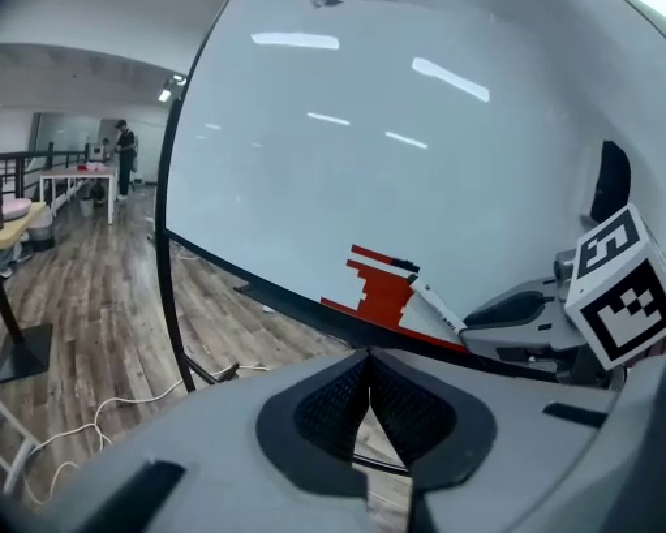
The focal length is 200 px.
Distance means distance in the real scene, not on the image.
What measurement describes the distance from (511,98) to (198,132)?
1.759ft

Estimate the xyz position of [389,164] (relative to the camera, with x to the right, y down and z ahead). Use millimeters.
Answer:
(67, -126, 217)

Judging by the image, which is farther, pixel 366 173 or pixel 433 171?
pixel 366 173

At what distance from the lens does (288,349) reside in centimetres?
127.8

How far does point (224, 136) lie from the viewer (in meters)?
0.30

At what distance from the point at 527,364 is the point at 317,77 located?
42.0 centimetres

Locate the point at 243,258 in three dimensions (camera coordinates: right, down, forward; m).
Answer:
(-0.162, -0.013, 0.346)

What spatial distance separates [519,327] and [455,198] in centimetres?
15.7

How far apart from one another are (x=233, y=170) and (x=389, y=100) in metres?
0.27

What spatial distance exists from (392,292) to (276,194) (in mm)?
222

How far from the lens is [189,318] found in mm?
1313

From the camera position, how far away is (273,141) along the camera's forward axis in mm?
266

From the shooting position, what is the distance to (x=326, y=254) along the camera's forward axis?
0.922 feet

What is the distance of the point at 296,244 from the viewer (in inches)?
11.62

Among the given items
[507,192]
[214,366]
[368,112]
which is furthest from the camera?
[214,366]

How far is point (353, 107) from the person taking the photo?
0.21 metres

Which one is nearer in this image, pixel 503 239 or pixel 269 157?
pixel 503 239

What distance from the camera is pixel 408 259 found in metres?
0.24

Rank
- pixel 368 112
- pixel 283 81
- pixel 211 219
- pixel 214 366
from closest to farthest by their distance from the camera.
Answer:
pixel 368 112
pixel 283 81
pixel 211 219
pixel 214 366

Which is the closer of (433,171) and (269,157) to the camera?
(433,171)

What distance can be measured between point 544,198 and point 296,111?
1.175ft

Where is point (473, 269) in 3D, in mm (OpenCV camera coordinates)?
(176, 6, 210)

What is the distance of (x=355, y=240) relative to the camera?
0.26 meters
